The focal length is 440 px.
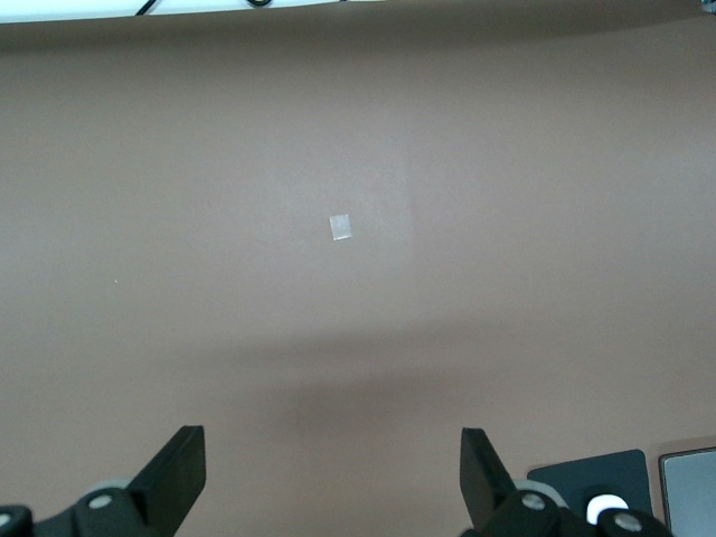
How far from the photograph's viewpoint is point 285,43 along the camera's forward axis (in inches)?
21.43

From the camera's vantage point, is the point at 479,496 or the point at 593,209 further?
the point at 593,209

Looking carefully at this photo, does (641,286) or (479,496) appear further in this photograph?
(641,286)

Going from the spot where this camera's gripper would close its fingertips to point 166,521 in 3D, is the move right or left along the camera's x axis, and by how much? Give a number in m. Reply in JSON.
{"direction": "left", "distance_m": 0.045}

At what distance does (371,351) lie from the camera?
0.561 m

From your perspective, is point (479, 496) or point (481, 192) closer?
point (479, 496)

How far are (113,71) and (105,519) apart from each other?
59.4 centimetres

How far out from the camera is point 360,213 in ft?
1.820

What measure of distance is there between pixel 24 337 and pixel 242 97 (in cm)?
41.2

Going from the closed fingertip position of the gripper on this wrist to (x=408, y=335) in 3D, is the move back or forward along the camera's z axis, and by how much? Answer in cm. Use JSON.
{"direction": "forward", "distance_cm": 39.7}

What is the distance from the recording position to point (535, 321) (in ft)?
1.859

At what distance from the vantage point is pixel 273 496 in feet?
1.843

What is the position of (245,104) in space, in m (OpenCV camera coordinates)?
(-0.146, -0.213, 0.545)

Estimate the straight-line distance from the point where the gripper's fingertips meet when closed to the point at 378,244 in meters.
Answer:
0.406

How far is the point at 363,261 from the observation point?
55.7cm

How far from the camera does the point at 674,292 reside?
22.46 inches

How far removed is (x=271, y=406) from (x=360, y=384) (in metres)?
0.119

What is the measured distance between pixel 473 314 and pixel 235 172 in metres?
0.355

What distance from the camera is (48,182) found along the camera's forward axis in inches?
21.31

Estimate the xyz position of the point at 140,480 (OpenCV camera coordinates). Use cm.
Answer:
(-6.0, 5.6, 11.6)

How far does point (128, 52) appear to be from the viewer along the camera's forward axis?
538 mm

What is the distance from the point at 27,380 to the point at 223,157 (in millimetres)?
379

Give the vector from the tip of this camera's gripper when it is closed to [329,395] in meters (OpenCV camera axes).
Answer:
(-0.031, 0.096, 0.396)

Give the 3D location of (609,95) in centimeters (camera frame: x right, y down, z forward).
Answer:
(32.2, -23.2, 56.0)

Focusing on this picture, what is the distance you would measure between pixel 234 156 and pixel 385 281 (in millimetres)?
249
